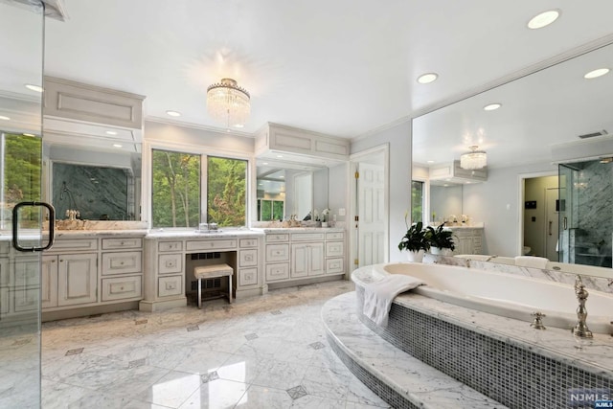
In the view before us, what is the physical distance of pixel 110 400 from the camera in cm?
150

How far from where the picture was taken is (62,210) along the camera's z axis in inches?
116

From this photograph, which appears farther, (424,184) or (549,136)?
(424,184)

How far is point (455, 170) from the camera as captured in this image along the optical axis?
114 inches

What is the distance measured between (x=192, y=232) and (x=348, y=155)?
8.87 ft

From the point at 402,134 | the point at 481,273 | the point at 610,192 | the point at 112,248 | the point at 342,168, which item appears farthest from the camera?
the point at 342,168

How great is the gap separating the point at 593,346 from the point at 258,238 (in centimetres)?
311

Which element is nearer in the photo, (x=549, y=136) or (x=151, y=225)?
(x=549, y=136)

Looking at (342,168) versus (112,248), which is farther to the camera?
(342,168)

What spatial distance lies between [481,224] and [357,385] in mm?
2040

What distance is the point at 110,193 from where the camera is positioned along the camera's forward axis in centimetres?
320

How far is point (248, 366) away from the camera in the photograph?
187 centimetres

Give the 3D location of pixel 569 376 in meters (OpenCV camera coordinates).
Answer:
(1.03, 0.68, 1.00)

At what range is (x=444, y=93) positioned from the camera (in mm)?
2641

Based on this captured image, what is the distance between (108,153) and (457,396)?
4.10 metres

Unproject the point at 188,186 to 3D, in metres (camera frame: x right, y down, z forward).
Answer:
(-1.74, -0.27, 3.73)

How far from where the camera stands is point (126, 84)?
257 centimetres

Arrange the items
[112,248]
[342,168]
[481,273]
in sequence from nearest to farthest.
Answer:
[481,273]
[112,248]
[342,168]

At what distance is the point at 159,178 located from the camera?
3.54m

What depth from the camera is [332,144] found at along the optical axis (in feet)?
13.6

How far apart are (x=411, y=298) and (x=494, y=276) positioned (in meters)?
1.10

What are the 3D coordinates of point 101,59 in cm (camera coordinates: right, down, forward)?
(-174, -122, 215)

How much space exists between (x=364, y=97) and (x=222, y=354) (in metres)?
2.79
